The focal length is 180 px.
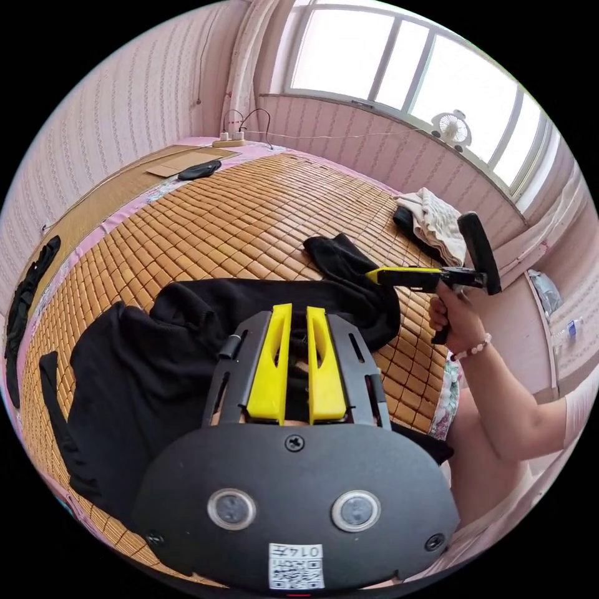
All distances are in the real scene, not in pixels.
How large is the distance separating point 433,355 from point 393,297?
0.567 feet

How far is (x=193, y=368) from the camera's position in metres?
0.217

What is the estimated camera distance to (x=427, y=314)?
36.5 cm

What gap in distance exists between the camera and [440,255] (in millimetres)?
470

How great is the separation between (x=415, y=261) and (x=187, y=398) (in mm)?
631

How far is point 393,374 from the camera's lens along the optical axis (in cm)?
28.5

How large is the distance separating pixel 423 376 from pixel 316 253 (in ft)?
1.142

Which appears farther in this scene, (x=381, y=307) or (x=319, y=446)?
(x=381, y=307)

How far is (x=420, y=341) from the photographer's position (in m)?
0.328

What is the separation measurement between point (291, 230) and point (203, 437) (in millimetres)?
451

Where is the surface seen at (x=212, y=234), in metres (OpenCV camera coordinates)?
(-0.225, -0.179, 0.385)

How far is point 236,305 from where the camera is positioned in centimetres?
28.2

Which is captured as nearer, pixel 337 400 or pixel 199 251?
pixel 337 400

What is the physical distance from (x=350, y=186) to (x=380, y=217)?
0.237 meters

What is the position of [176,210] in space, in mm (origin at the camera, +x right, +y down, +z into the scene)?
(-397, -303, 421)

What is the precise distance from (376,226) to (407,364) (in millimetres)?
427

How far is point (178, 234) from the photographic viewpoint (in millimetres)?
369

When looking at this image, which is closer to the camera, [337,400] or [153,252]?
[337,400]

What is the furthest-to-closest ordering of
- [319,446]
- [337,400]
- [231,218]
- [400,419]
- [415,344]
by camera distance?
[231,218] > [415,344] > [400,419] > [337,400] > [319,446]

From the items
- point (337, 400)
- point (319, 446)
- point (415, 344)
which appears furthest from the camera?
point (415, 344)

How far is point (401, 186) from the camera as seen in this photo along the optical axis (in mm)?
1129

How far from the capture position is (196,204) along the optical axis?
0.441 meters

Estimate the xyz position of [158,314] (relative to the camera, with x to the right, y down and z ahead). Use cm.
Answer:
(-25.1, 1.3, 24.6)
